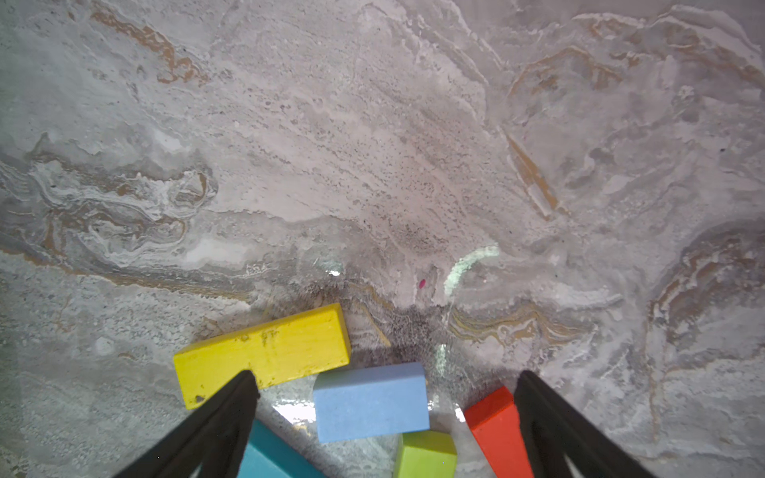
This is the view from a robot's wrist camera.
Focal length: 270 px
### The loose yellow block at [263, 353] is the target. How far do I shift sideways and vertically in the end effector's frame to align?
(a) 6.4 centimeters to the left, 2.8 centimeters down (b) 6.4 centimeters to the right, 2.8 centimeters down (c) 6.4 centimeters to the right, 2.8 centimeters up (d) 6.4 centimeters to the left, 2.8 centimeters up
a

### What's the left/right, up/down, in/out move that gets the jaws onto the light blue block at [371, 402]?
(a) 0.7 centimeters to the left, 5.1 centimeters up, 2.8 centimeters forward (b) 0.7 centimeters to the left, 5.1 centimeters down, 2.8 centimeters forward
b

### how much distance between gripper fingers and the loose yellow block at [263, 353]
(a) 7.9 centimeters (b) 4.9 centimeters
a

